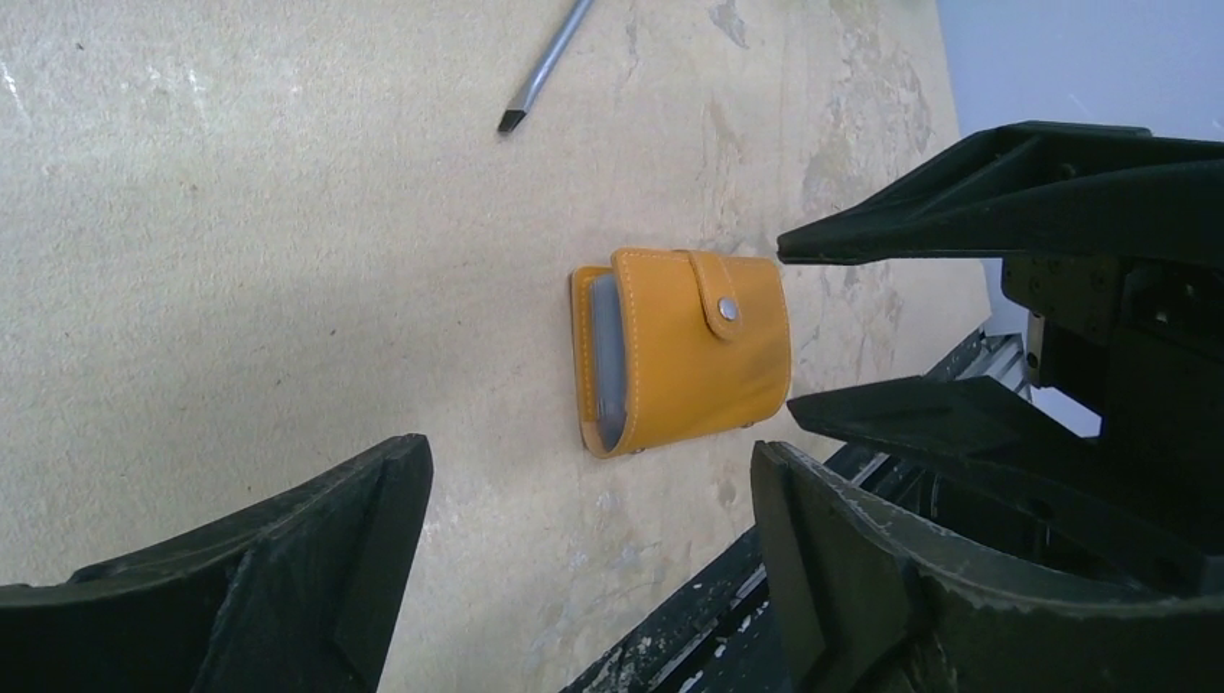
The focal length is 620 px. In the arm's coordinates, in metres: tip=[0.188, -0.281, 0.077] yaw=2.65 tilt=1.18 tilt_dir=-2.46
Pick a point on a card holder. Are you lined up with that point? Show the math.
Card holder: at (682, 376)
Spot straight below the gripper: (450, 456)
Gap right in the image ≈ 0.076 m
Gap up in the image ≈ 0.029 m
Image right, in the arm's axes = (cos(yaw), sin(yaw)) = (cos(2.65), sin(2.65)) = (-0.882, 0.472)
Image up, in the arm's axes = (-sin(yaw), cos(yaw)) = (-0.472, -0.882)
Move = gap right · image right + gap up · image up = 0.076 · (-0.882, 0.472) + 0.029 · (-0.472, -0.882) = (-0.081, 0.010) m
Target = tip + move = (0.188, -0.281) + (-0.081, 0.010) = (0.107, -0.271) m
Distance to move = √((-0.081)² + 0.010²) = 0.082 m
Lined up (within 0.02 m)? 0.082 ≥ 0.02, so no
